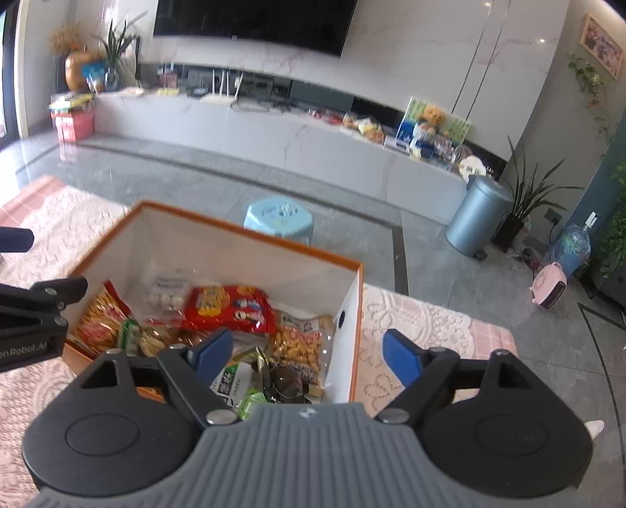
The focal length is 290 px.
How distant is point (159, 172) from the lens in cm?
130.3

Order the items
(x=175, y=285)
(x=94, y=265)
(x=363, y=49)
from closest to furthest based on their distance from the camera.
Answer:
(x=94, y=265)
(x=175, y=285)
(x=363, y=49)

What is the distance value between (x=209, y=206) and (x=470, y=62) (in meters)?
1.57

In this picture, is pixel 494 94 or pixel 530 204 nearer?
pixel 494 94

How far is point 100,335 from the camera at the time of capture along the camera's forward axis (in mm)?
237

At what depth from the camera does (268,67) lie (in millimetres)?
1382

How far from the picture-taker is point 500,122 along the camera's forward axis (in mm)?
1318

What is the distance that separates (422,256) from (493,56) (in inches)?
48.98

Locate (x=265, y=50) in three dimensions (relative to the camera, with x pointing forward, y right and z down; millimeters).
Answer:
(1310, -251, -1210)

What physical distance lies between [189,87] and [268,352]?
1.82m

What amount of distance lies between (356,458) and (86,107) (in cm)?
221.5

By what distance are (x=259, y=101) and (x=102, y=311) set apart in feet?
5.18

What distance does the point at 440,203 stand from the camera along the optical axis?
148.7 cm

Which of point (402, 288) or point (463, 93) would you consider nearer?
point (402, 288)

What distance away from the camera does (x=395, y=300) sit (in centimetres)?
45.7

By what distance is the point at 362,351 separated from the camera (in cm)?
37.5

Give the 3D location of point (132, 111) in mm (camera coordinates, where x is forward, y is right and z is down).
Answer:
(1380, -1106, -956)

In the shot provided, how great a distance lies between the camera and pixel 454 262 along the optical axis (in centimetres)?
133.2

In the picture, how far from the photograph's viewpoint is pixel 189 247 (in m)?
0.35

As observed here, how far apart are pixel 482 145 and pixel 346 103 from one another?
2.852ft

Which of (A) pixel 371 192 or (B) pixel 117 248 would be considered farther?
(A) pixel 371 192

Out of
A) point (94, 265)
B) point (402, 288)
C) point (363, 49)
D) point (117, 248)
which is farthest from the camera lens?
point (363, 49)

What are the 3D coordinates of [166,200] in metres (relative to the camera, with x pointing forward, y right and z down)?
(1.163, -0.637, -0.287)
